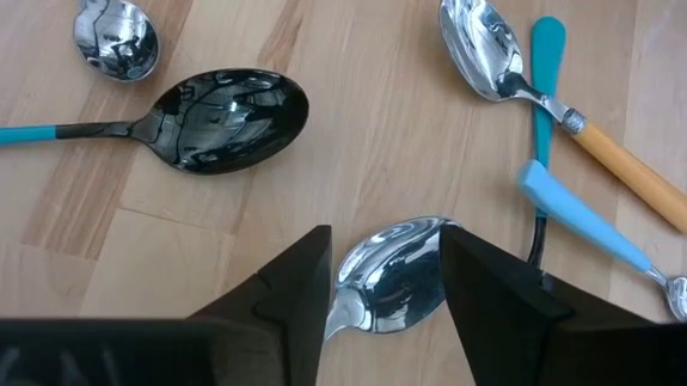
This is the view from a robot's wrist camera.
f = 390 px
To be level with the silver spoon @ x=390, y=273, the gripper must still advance 4 cm.
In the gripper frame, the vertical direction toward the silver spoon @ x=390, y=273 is down.
